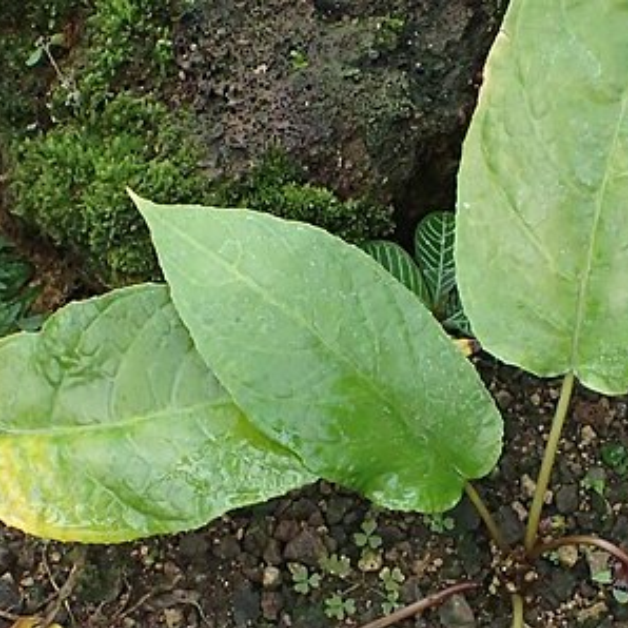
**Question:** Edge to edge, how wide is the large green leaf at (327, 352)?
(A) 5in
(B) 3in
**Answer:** (B)

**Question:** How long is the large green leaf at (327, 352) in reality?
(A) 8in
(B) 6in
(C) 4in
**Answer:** (B)

